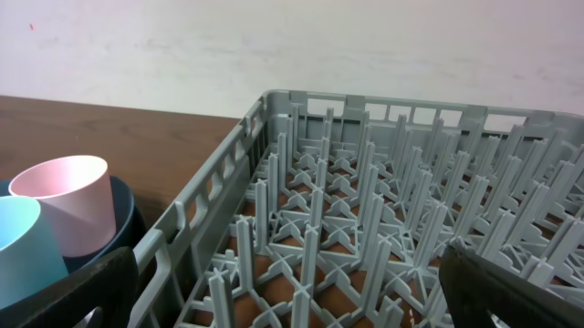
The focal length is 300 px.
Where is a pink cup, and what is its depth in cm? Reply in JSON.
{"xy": [67, 205], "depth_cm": 25.1}
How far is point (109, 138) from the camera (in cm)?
54.2
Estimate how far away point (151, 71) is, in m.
0.626
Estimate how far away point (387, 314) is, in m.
0.232
